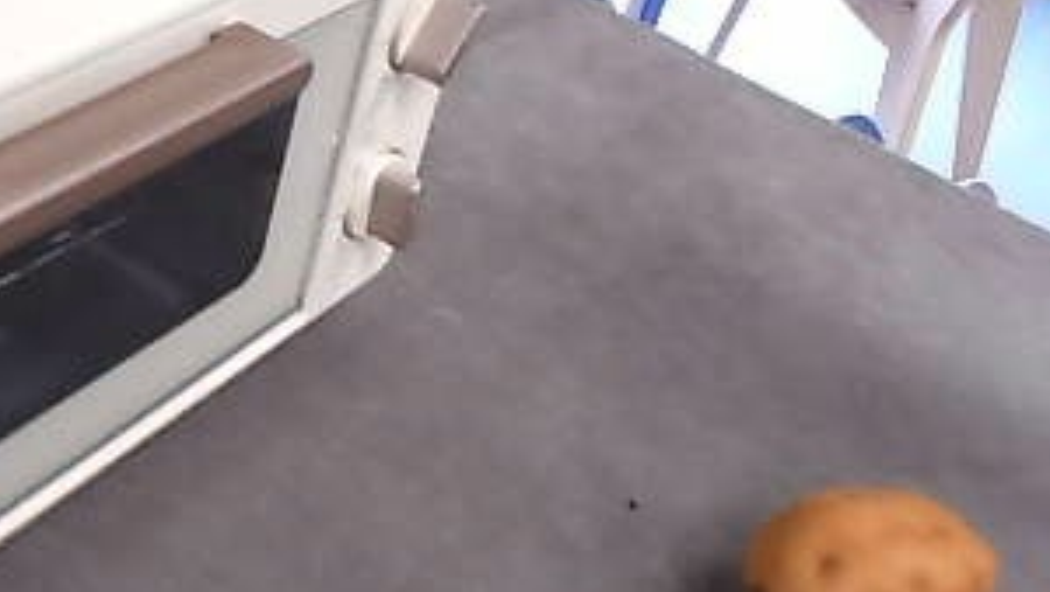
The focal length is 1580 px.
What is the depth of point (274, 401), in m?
0.621
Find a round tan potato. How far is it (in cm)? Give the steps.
Position in the image: (862, 576)
Edge pixels: (748, 586), (999, 567)
Size in pixels = √((999 − 748)² + (586 − 567)²) = 252 px
Actual size ≈ 8.9 cm
Distance = focal length × actual size / size in pixels = 1580 × 8.9 / 252 = 55.8 cm
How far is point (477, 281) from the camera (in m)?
0.711
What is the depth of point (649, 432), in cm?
65.7
